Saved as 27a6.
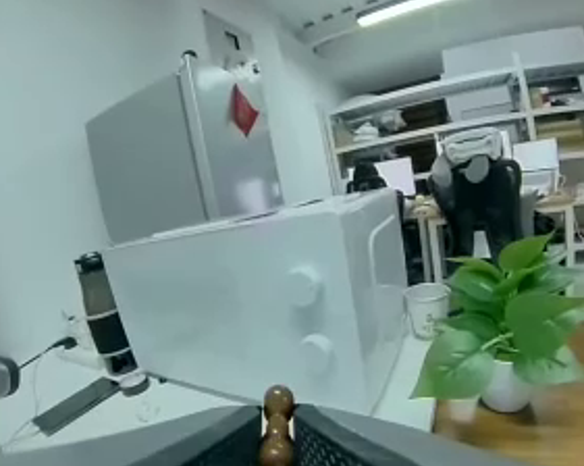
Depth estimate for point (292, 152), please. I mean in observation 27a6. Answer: 2.51 m
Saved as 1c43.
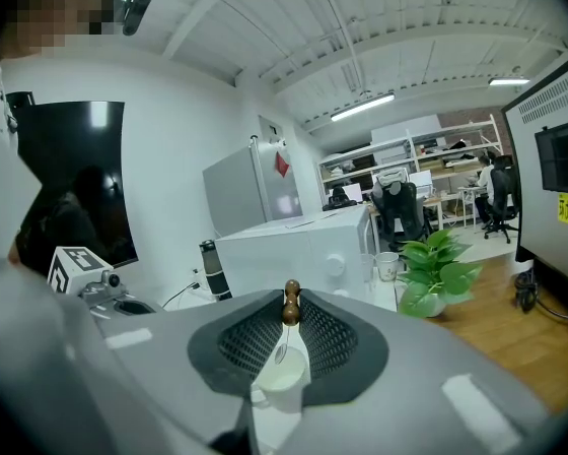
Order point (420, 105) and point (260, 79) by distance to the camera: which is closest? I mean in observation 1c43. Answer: Point (260, 79)
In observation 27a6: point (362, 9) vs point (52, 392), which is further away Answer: Point (362, 9)
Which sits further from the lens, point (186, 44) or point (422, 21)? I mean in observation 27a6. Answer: Point (422, 21)
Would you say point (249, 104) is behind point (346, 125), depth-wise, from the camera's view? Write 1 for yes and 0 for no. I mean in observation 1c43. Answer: 0
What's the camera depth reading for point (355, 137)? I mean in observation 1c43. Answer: 3.31 m
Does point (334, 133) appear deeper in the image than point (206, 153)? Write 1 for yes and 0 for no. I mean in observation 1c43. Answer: 1
